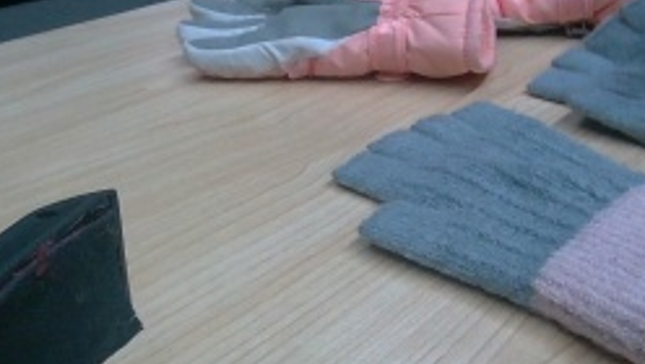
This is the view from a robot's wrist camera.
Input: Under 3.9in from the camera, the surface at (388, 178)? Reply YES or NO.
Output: NO
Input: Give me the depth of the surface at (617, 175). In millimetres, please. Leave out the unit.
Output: 217
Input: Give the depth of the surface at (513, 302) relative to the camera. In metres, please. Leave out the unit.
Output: 0.178
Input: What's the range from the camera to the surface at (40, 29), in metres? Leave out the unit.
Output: 1.534
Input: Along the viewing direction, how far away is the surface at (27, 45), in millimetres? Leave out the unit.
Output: 459
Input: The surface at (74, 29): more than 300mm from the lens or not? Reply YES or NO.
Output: YES
